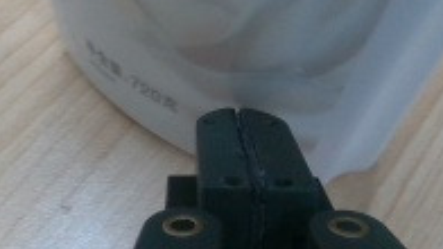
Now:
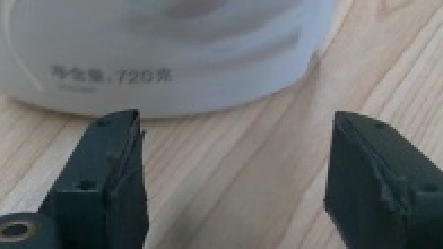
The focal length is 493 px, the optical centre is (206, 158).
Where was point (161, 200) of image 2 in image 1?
hidden
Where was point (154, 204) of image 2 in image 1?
hidden
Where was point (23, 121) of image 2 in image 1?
[106, 101]
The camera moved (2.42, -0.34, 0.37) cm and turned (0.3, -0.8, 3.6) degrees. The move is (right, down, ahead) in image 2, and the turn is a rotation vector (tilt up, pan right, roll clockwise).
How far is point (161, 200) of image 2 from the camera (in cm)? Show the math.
In image 1: hidden, so can't triangulate
Depth by eye ≈ 13.1 cm
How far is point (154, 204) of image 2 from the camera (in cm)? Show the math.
In image 1: hidden, so can't triangulate
Depth by eye ≈ 13.0 cm
